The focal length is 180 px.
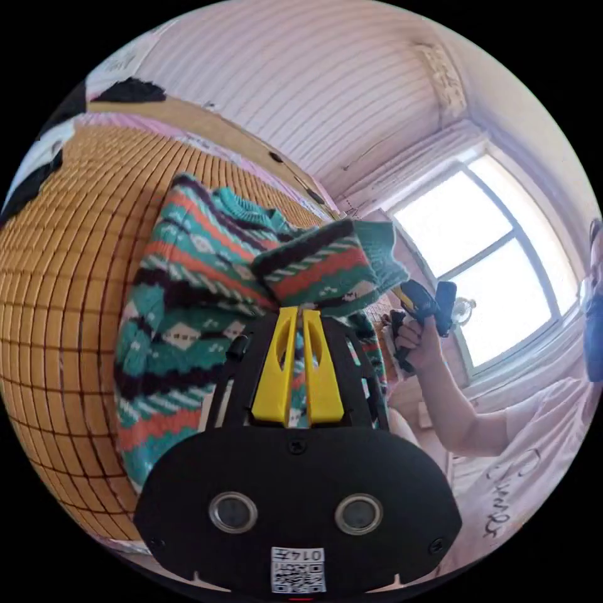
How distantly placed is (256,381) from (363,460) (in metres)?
0.052

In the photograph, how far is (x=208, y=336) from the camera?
0.173 m

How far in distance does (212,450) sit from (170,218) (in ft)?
0.869

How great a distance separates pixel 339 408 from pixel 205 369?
146mm

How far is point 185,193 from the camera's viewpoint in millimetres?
206

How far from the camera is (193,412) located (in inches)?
4.84

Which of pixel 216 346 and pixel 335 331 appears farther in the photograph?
pixel 216 346

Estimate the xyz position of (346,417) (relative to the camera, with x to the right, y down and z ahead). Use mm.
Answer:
(17, 43, 60)

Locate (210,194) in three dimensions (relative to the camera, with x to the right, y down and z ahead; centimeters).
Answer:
(-17.6, -20.9, 26.2)

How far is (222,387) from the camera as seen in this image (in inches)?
2.64

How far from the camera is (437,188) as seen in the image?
4.980ft

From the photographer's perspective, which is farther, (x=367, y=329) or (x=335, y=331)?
(x=367, y=329)

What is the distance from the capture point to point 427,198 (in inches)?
63.85

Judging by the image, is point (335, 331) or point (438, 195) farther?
point (438, 195)

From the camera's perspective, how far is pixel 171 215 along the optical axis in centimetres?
18.3

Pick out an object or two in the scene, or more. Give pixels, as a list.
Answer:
- bamboo mat [56,264]
- teal cuff [384,248]
- bright window [483,264]
- patterned sweater [181,271]

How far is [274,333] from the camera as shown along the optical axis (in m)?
0.097
